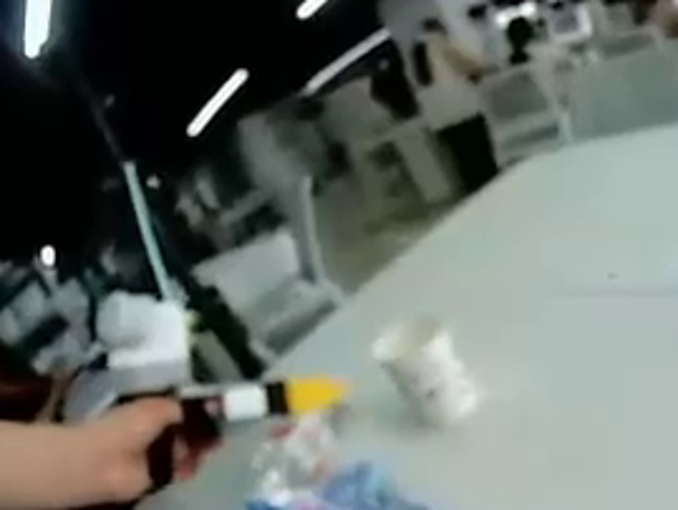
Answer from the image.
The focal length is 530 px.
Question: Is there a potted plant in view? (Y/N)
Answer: N

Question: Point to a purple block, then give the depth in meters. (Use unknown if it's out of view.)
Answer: unknown

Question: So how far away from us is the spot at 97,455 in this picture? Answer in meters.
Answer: 0.347 m

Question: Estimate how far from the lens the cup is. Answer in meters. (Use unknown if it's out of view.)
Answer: 0.417 m

